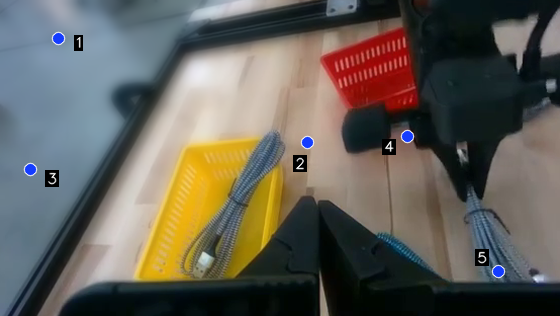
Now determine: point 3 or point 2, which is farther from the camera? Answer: point 3
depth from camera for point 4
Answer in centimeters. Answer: 37.4 centimeters
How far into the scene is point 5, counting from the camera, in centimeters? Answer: 24.2 centimeters
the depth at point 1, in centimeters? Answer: 370.1 centimeters
